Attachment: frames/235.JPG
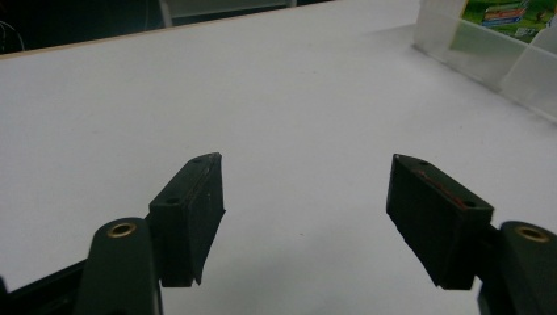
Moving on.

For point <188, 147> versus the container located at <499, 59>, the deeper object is the container located at <499, 59>.
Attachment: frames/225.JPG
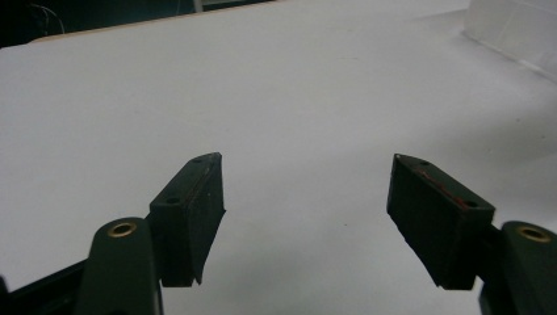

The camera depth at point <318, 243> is 0.162 m.
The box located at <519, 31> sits 0.286 m from the camera.
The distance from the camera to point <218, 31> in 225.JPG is 0.344 m.
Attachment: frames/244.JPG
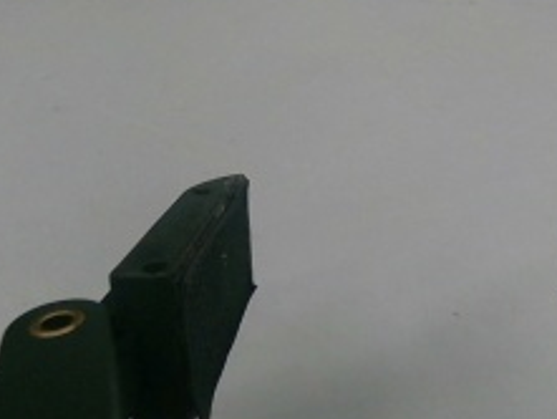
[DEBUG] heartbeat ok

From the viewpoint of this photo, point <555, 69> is 0.249 m away.
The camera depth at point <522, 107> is 0.232 m.
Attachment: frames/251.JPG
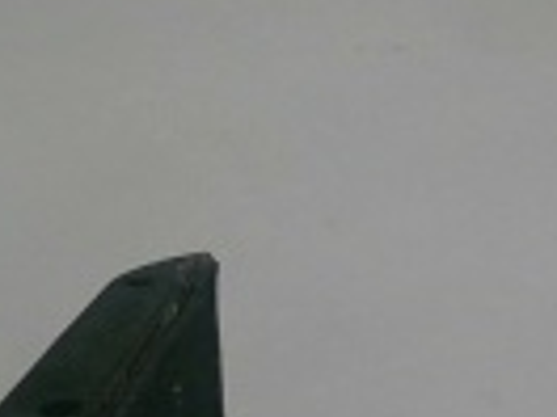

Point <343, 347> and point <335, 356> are 0.004 m apart.
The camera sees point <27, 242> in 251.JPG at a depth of 0.258 m.
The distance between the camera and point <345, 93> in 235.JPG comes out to 0.289 m.
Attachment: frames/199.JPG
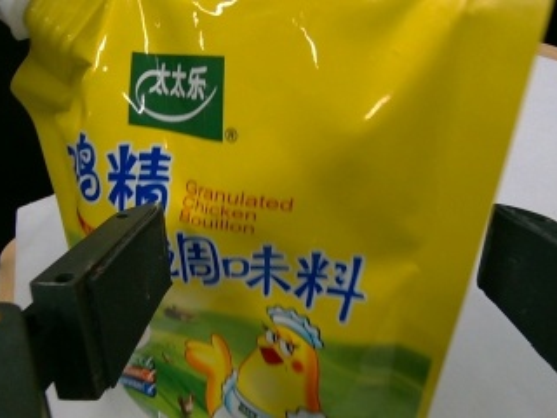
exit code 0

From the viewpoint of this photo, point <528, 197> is 0.241 m away.
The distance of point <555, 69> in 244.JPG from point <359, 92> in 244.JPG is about 0.099 m.
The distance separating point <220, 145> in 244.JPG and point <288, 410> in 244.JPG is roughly 0.114 m.
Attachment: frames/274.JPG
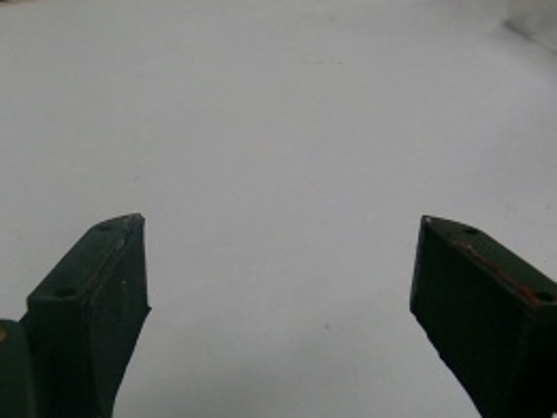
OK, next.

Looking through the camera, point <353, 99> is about 0.287 m away.
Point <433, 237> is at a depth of 0.098 m.
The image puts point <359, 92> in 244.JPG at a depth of 0.247 m.
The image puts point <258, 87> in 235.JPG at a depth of 0.292 m.
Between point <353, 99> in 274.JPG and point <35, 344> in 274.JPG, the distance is 0.251 m.
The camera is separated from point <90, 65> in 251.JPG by 0.327 m.
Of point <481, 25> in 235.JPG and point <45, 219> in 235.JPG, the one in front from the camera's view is point <45, 219> in 235.JPG.
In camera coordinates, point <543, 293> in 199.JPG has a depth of 0.074 m.
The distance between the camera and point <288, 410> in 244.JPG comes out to 0.157 m.
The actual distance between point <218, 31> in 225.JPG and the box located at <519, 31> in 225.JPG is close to 0.322 m.
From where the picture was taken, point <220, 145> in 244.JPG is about 0.231 m away.
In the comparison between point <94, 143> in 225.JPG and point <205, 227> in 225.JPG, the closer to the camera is point <205, 227> in 225.JPG.
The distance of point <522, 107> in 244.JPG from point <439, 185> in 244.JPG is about 0.065 m.
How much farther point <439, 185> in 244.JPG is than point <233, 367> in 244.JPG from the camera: 0.039 m.
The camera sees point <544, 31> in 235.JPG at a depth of 0.263 m.
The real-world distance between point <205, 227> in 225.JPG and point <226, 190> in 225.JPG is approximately 0.097 m.
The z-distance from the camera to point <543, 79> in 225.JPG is 0.279 m.
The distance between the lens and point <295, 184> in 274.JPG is 0.229 m.
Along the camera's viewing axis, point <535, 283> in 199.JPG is 0.077 m out.
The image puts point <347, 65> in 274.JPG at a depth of 0.317 m.
